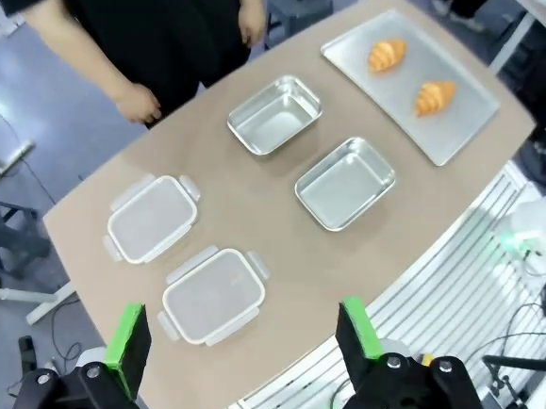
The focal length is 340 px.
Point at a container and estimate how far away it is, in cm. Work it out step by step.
Position in the image: (285, 107)
Endpoints: (239, 140), (310, 90)
Span in pixels = sqrt((310 - 239)^2 + (140 - 90)^2) = 87 px
Actual span ≈ 19.1 cm
Distance = focal length * actual span / span in pixels = 340 * 19.1 / 87 = 74.6 cm
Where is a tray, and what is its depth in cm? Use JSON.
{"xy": [439, 134], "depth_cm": 69.3}
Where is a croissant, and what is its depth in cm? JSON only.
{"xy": [388, 53], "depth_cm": 71.1}
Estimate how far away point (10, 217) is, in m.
1.74
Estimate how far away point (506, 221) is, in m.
0.74
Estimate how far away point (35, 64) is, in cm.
209.6
